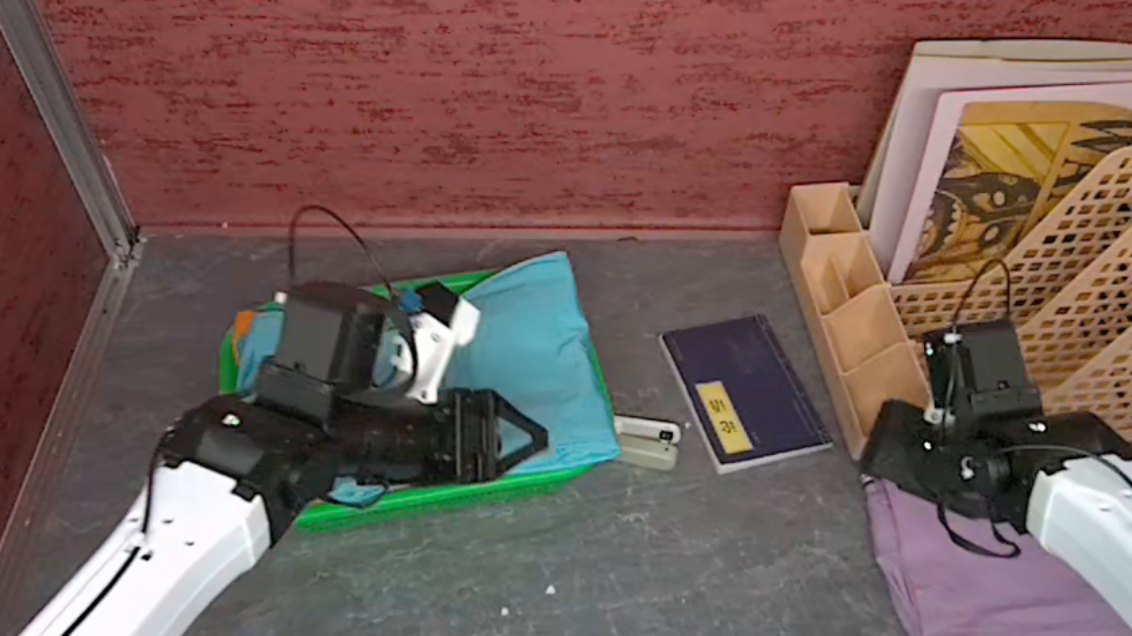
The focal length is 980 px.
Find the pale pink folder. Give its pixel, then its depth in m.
(944, 80), 1.000 m
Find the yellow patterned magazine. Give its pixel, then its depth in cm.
(1005, 168), 99.6 cm
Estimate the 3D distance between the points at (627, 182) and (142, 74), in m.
0.573
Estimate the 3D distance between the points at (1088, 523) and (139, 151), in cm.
105.5
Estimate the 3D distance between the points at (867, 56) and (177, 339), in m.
0.837
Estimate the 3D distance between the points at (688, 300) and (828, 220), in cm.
20.4
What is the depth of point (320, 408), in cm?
59.9
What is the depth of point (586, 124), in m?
1.134
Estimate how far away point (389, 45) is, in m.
1.056
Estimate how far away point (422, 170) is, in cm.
119.7
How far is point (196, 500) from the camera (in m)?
0.523
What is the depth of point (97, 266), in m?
1.250
